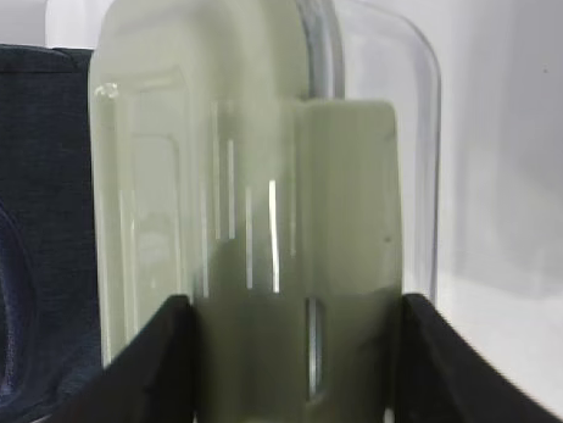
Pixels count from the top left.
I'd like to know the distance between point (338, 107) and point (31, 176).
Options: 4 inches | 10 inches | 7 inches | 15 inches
10 inches
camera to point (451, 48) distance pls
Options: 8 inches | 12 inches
8 inches
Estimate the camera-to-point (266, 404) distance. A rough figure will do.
4 inches
